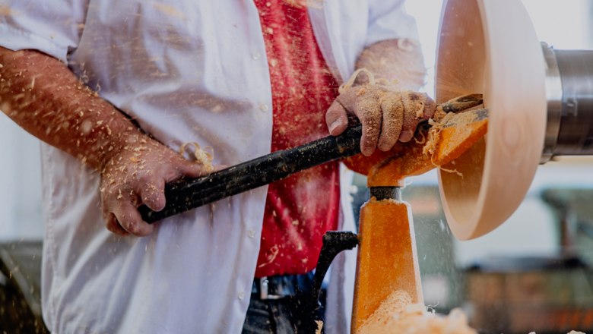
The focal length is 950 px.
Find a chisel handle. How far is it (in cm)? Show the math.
Pixel: (254, 173)
Endpoints: (140, 212), (360, 135)
Span in the image = √((360 - 140)² + (212 - 135)²) = 233 px
Real span ≈ 32.3 cm
Depth = focal length · real span / span in the image = 950 · 32.3 / 233 = 131.7 cm
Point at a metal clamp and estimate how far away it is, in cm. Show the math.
Pixel: (552, 103)
Endpoints: (547, 161), (552, 48)
Span in the image = √((552 - 547)² + (161 - 48)²) = 113 px
Real span ≈ 13.4 cm
Depth = focal length · real span / span in the image = 950 · 13.4 / 113 = 112.7 cm
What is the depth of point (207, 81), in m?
1.403
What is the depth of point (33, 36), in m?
1.382
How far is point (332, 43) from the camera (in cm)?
150.8
